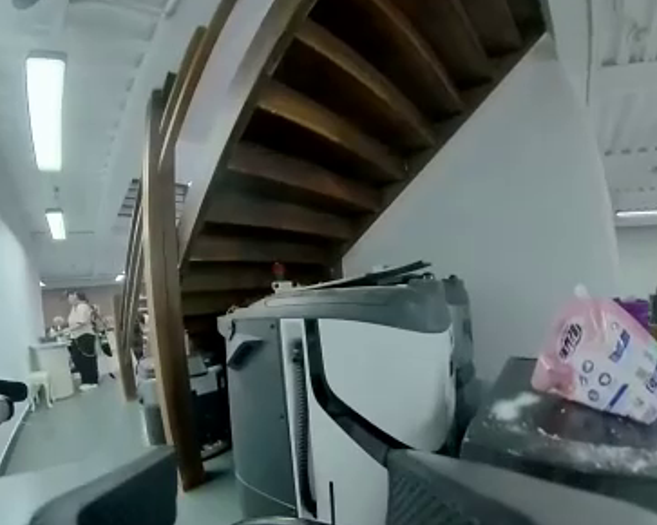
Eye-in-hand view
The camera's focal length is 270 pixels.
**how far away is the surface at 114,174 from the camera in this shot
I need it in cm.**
About 218.7cm.

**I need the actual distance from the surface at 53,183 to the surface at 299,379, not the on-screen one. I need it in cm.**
About 346.5cm.

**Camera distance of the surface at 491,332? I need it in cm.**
About 150.8cm.

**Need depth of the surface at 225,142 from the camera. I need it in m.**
About 0.972m.

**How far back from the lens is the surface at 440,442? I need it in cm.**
About 54.9cm.

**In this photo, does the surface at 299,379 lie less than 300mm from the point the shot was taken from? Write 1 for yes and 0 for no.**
0

